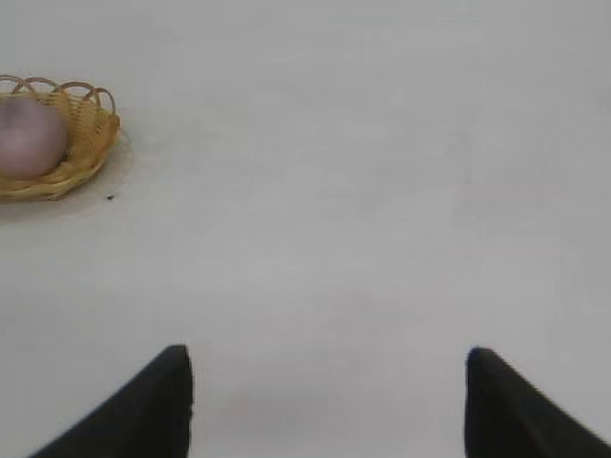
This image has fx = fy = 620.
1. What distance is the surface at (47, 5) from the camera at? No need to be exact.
24 inches
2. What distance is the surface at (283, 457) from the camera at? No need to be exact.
12 inches
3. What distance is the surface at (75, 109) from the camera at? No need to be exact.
19 inches
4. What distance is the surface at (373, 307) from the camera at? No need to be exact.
14 inches
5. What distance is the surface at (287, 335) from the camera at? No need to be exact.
14 inches
